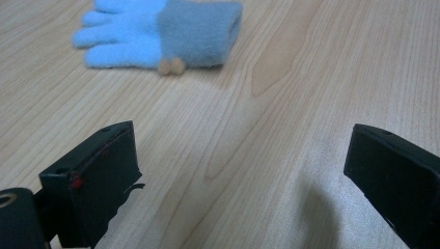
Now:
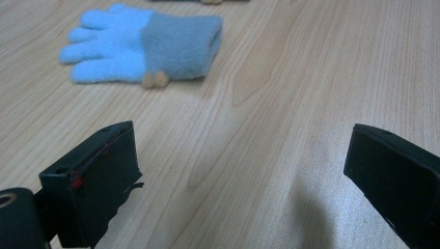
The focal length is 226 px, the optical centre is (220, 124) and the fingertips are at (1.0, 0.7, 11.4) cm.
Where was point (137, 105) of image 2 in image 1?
[152, 92]
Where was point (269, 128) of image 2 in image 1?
[290, 120]
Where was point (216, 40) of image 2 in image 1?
[235, 28]
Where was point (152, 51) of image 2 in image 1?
[168, 36]
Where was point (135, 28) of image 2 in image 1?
[151, 13]
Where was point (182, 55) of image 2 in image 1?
[200, 41]
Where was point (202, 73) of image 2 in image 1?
[222, 60]
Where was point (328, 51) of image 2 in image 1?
[352, 42]
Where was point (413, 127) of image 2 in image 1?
out of view
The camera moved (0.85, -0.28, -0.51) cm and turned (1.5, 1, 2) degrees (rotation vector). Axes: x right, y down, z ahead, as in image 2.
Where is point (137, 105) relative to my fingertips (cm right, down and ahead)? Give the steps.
Same point in image 1: (152, 92)
Lens distortion: small
Corrected for the turn = (152, 92) rotated by (-1.5, -1, -2) degrees = (147, 100)
Parallax in x = 147 - 137 = 10 px
Pixels from centre = 147 - 220 = -73 px
Depth = (focal length · move right - pixels from centre · move ahead) / parallax = (226 · 0.85 - (-73) · (-0.51)) / 10 = (192.1 - 37.23) / 10 = 154.87 / 10 = 15.5 cm
Right of the camera = (x - centre x) · depth / focal length = (137 - 220) · 15.5 / 226 = -5.7 cm
Down from the camera = (y - centre y) · depth / focal length = (105 - 124) · 15.5 / 226 = -1.3 cm
Offset = (right, down, depth) - fingertips = (-5.7, -1.3, 15.5) - (1.0, 0.7, 11.4) = (-6.7, -2.0, 4.1) cm
Is that point where the fingertips would close? no
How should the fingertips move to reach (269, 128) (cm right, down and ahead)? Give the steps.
Same point in image 1: (290, 120)
Lens distortion: small
Corrected for the turn = (290, 120) rotated by (-1.5, -1, -2) degrees = (286, 124)
Parallax in x = 286 - 269 = 17 px
Pixels from centre = 286 - 220 = 66 px
Depth = (focal length · move right - pixels from centre · move ahead) / parallax = (226 · 0.85 - 66 · (-0.51)) / 17 = (192.1 - (-33.66)) / 17 = 225.76 / 17 = 13.3 cm
Right of the camera = (x - centre x) · depth / focal length = (269 - 220) · 13.3 / 226 = 2.9 cm
Down from the camera = (y - centre y) · depth / focal length = (128 - 124) · 13.3 / 226 = 0.2 cm
Offset = (right, down, depth) - fingertips = (2.9, 0.2, 13.3) - (1.0, 0.7, 11.4) = (1.9, -0.5, 1.9) cm
Is that point where the fingertips would close? no
